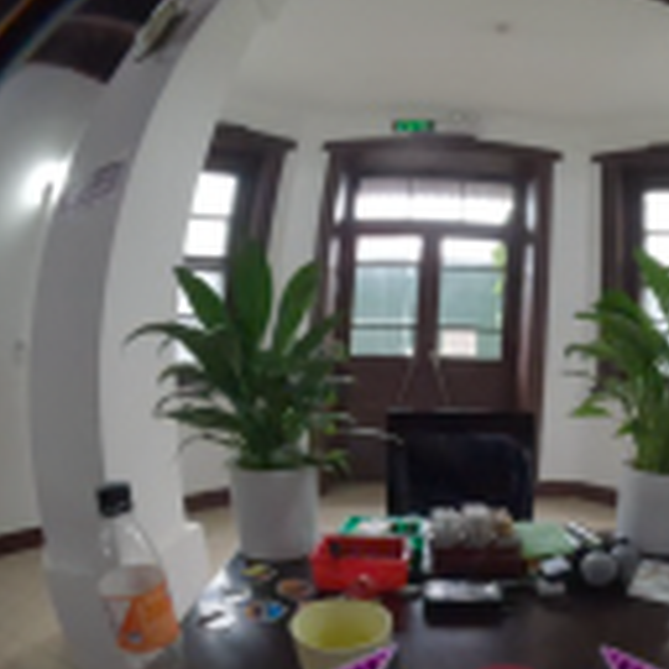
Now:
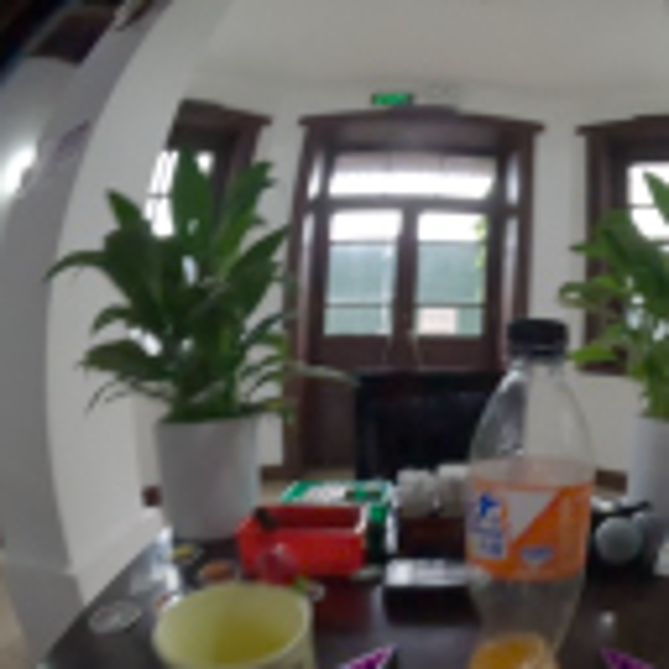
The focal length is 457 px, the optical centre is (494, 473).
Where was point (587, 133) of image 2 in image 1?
[603, 161]
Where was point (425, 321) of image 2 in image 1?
[447, 343]
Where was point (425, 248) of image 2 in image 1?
[447, 273]
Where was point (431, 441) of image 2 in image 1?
[453, 472]
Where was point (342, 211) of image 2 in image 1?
[366, 235]
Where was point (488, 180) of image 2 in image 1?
[507, 206]
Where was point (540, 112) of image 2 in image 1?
[557, 140]
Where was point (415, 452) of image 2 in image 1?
[440, 484]
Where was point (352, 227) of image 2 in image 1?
[376, 250]
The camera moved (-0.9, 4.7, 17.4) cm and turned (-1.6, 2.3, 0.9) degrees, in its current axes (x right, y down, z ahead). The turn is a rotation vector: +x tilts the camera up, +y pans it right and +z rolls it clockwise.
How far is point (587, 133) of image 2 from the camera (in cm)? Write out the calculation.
Same point in image 1: (603, 161)
Lens distortion: too large to triangulate
Depth ≈ 302.3 cm
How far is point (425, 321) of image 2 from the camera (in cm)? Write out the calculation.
Same point in image 1: (447, 343)
Lens distortion: too large to triangulate
Depth ≈ 386.9 cm
